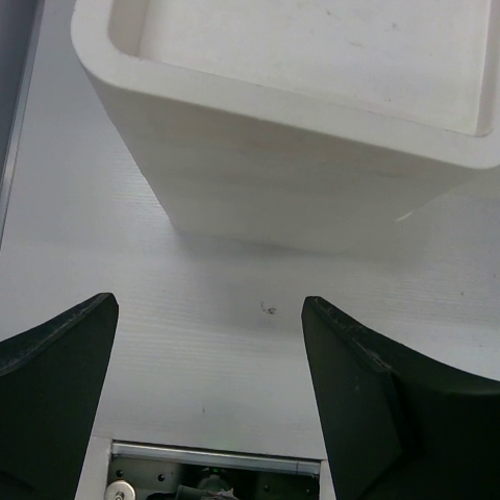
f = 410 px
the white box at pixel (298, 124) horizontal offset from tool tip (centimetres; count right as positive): 3.5
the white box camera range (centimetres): 16.1
